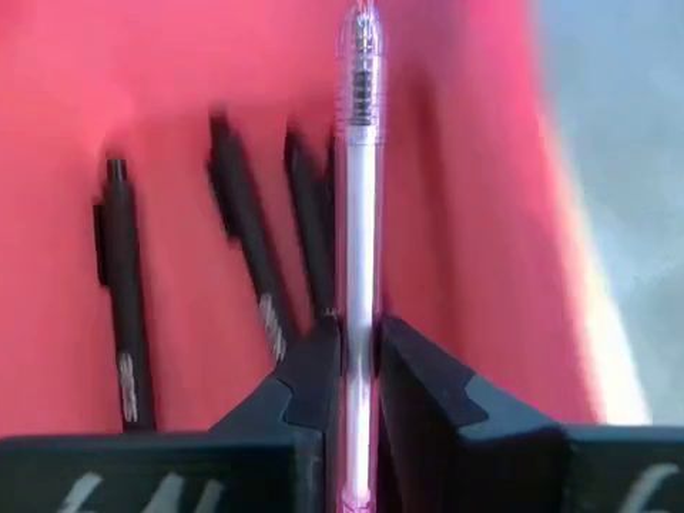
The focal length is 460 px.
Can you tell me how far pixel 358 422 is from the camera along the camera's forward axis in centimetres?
9.8

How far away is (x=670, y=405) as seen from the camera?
0.535 feet

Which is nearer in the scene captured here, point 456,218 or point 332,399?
point 332,399

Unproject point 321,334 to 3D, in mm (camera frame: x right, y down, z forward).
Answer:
(-4, 16, 94)

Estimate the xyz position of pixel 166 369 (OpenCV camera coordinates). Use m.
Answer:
(-0.060, 0.038, 0.153)

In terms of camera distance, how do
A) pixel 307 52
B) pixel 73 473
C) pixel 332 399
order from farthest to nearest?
pixel 307 52 > pixel 332 399 > pixel 73 473

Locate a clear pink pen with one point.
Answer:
[356, 214]

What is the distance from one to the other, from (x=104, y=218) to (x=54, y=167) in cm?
2.7

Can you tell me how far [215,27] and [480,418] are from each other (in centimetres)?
16.0

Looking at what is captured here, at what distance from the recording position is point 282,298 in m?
0.152

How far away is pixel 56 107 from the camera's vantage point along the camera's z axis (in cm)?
15.7

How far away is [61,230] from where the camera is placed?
153 mm

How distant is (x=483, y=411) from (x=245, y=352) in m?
0.106

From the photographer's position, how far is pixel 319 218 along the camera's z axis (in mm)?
154

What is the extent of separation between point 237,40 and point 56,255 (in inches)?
3.89

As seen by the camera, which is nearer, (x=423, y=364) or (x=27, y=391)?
(x=423, y=364)

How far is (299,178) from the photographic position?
0.155 m

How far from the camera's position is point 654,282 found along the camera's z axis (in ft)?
0.548
